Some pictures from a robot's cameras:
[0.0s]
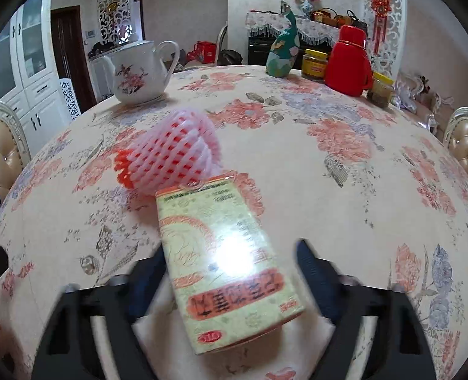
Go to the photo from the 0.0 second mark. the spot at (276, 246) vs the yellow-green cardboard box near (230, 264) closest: yellow-green cardboard box near (230, 264)
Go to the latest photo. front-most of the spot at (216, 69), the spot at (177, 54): spot at (177, 54)
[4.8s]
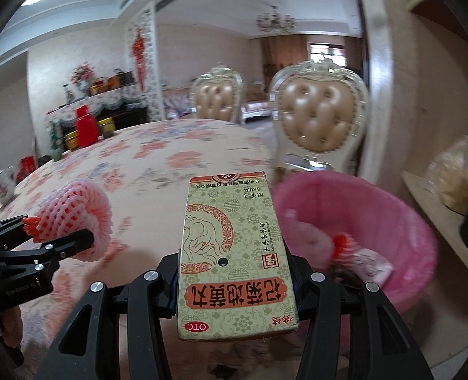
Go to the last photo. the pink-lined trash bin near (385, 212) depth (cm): 23.8
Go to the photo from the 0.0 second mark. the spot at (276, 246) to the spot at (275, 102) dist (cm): 30.6
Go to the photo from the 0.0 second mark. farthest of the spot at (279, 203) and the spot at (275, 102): spot at (275, 102)
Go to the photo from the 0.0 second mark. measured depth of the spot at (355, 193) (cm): 18.3
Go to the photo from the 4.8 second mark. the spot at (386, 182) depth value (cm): 32.5
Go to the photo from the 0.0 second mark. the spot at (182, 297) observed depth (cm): 7.0
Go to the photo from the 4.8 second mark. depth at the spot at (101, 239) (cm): 14.7
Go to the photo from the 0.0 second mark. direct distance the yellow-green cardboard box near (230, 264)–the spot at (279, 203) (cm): 10.4
